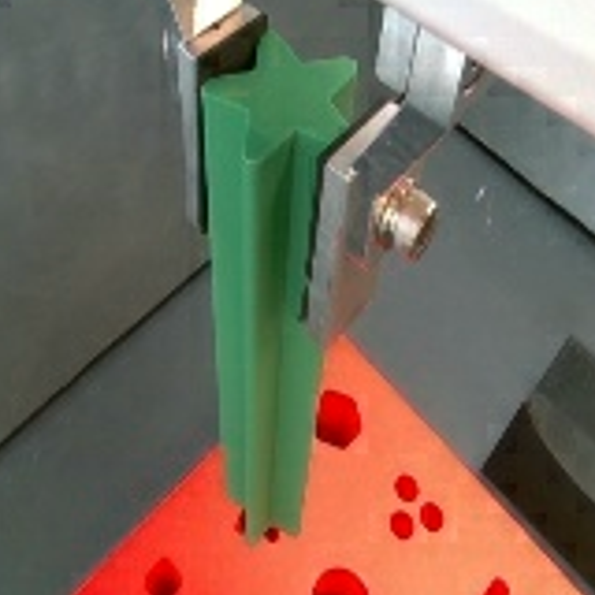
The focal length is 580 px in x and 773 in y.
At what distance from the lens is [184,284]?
0.500 m

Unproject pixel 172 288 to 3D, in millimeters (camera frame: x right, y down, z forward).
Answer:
(-105, -6, 485)

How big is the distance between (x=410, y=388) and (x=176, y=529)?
21.2 cm

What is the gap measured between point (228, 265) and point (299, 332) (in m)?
0.024

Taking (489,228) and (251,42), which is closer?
(251,42)

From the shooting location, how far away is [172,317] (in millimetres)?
480

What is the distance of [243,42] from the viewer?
13.8 cm

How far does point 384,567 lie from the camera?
346mm

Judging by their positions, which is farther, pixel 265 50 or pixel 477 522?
pixel 477 522

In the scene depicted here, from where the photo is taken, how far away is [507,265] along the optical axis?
54.5 cm

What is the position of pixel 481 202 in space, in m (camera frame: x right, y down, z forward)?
(0.173, -0.066, 0.581)

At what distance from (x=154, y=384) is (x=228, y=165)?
33.2cm

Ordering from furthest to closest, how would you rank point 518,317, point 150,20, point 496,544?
point 518,317
point 150,20
point 496,544

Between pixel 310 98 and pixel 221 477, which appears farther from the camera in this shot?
pixel 221 477

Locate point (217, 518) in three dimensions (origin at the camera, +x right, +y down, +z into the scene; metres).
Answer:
(-0.049, 0.102, 0.347)

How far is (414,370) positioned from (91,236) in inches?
10.45

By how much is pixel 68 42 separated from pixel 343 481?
0.973 feet

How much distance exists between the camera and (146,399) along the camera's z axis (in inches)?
17.26

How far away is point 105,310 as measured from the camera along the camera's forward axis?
1.462 feet

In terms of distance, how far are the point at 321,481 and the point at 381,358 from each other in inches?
5.19

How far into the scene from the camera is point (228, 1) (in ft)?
0.446

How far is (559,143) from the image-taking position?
22.14 inches

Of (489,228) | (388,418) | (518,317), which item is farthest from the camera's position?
(489,228)
